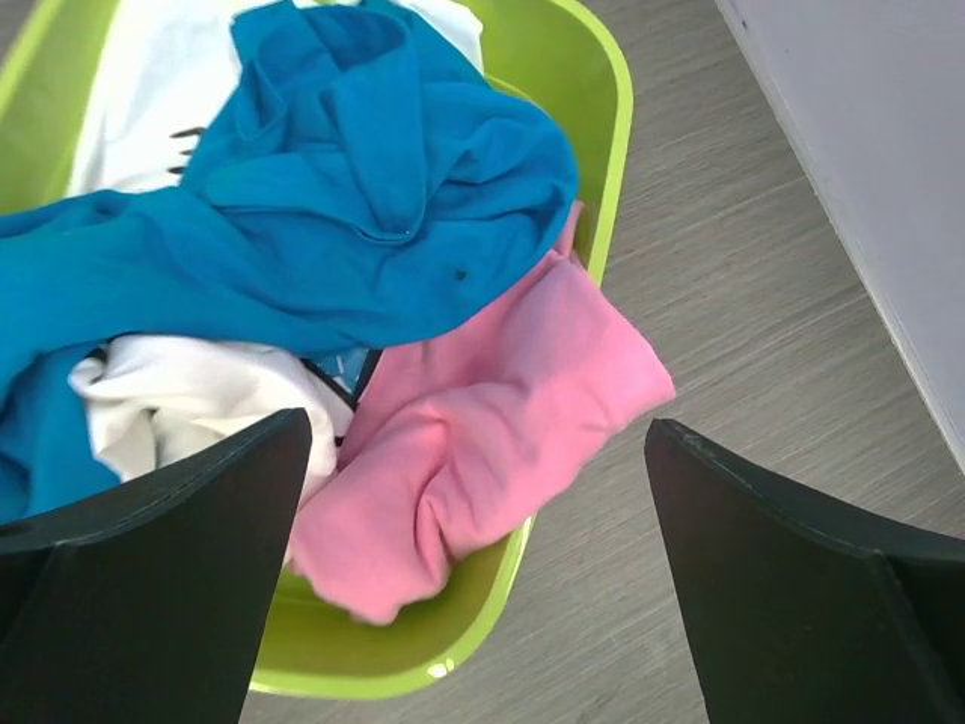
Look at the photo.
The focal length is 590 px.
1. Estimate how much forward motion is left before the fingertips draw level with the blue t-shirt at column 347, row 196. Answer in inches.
6.1
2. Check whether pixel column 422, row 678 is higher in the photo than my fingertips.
no
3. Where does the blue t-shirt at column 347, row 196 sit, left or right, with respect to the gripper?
left
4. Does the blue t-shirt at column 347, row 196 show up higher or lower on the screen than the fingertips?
higher
